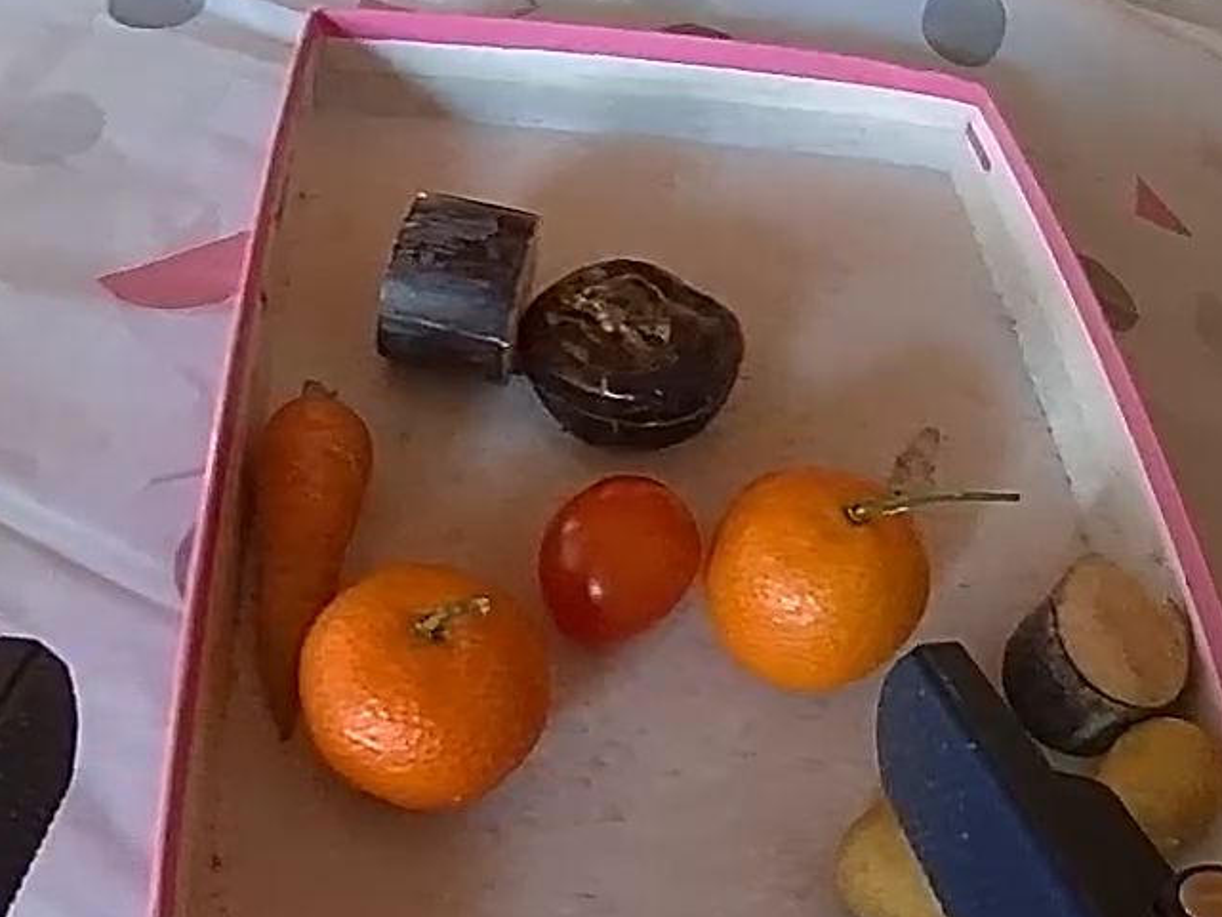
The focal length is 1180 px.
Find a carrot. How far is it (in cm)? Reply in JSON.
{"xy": [307, 458], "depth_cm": 20.7}
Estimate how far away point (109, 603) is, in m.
0.206
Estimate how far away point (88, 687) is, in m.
0.194
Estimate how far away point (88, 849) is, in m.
0.175
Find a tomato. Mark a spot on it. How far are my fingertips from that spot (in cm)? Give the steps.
Where the fingertips would meet: pixel (471, 632), depth ≈ 13.1 cm
Tomato: pixel (614, 561), depth ≈ 19.7 cm
Ahead = object depth - fingertip depth = 19.7 - 13.1 = 6.6 cm
Right of the fingertips ≈ 2.4 cm
Down from the fingertips ≈ 0.5 cm
Total distance = √(ahead² + right² + down²) = √(6.6² + 2.4² + 0.5²) = 7.0 cm
